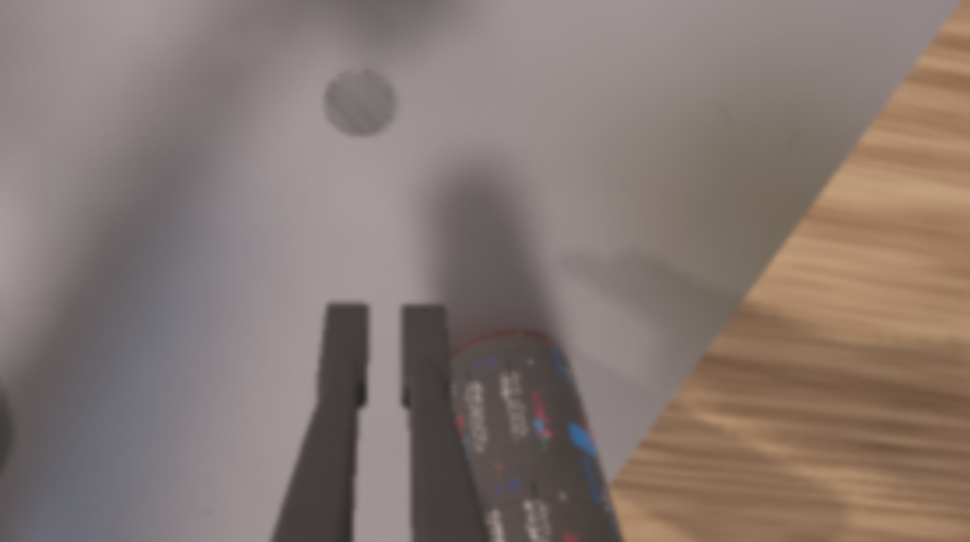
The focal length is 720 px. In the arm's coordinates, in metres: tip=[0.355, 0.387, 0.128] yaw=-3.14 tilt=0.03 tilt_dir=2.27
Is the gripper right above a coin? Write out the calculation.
Coin: pixel (358, 103)
Spot straight below the gripper: (384, 143)
Gap right in the picture ≈ -0.008 m
Gap up in the picture ≈ 0.015 m
Picture right, in the arm's axes = (cos(yaw), sin(yaw)) = (cos(-3.14), sin(-3.14)) = (-1.000, -0.002)
Picture up, in the arm's axes = (-sin(yaw), cos(yaw)) = (0.002, -1.000)
Move = gap right × picture right + gap up × picture up = -0.008 × (-1.000, -0.002) + 0.015 × (0.002, -1.000) = (0.008, -0.015) m
Target = tip + move = (0.355, 0.387) + (0.008, -0.015) = (0.363, 0.372) m
Distance to move = √(0.008² + (-0.015)²) = 0.017 m
Lined up (within 0.02 m)? 0.017 < 0.02, so yes
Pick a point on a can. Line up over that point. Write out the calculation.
Can: pixel (544, 491)
Spot straight below the gripper: (384, 143)
Gap right in the picture ≈ 0.049 m
Gap up in the picture ≈ -0.077 m
Picture right, in the arm's axes = (cos(yaw), sin(yaw)) = (cos(-3.14), sin(-3.14)) = (-1.000, -0.002)
Picture up, in the arm's axes = (-sin(yaw), cos(yaw)) = (0.002, -1.000)
Move = gap right × picture right + gap up × picture up = 0.049 × (-1.000, -0.002) + (-0.077) × (0.002, -1.000) = (-0.049, 0.077) m
Target = tip + move = (0.355, 0.387) + (-0.049, 0.077) = (0.306, 0.464) m
Distance to move = √((-0.049)² + 0.077²) = 0.091 m
Already lined up (within 0.02 m)? 0.091 ≥ 0.02, so no
